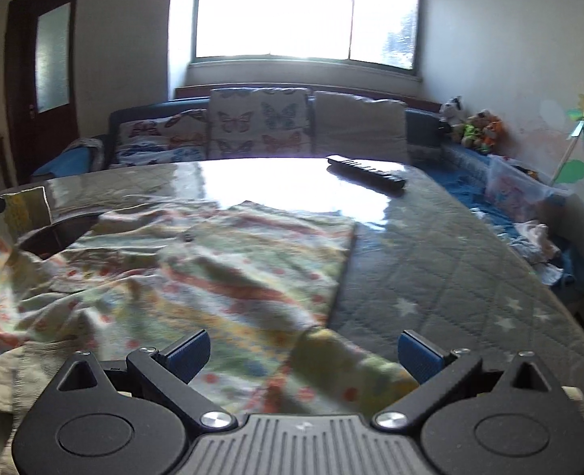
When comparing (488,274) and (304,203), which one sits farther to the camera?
(304,203)

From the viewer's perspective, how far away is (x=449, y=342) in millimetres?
201

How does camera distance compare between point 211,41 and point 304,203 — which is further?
point 211,41

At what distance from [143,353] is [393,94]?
262.4cm

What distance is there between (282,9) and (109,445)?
2.931 meters

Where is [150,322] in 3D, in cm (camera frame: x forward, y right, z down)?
(20.5, -10.9, 6.3)

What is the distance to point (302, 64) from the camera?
225.0 centimetres

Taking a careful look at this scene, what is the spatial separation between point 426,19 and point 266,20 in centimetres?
147.4

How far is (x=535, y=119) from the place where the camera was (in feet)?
3.718

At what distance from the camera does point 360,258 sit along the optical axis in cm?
30.0

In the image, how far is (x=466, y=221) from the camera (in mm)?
398

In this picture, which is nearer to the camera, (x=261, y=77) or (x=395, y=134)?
(x=395, y=134)

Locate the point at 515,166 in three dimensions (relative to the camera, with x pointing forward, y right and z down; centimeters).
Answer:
(117.3, 112.1, -38.9)

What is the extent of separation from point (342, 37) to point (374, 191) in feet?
8.288

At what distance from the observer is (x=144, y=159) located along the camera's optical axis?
4.966 feet

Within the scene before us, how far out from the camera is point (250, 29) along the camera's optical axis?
7.137 ft

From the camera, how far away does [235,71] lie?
2.223 metres

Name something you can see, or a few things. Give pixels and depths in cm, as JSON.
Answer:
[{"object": "pastel patterned cotton shirt", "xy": [207, 271], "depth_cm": 26.2}, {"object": "grey quilted table", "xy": [444, 263], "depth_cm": 29.8}]
